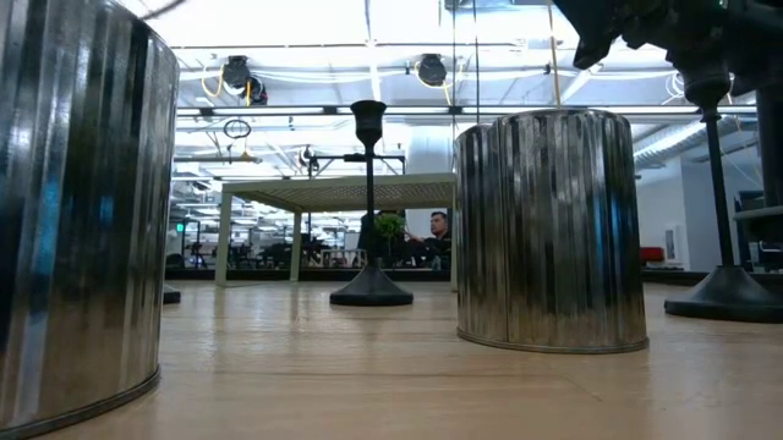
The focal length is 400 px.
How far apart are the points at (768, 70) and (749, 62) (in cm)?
1.7
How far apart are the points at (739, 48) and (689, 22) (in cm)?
5.2
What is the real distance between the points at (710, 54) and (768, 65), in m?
0.045
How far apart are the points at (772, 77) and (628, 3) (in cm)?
13.7
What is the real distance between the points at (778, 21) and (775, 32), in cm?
1.0
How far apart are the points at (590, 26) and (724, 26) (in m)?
0.105
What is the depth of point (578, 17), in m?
0.381
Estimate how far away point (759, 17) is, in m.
0.336
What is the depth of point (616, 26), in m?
0.389
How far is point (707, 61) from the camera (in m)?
0.370
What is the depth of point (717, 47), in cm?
35.1
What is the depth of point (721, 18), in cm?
33.7
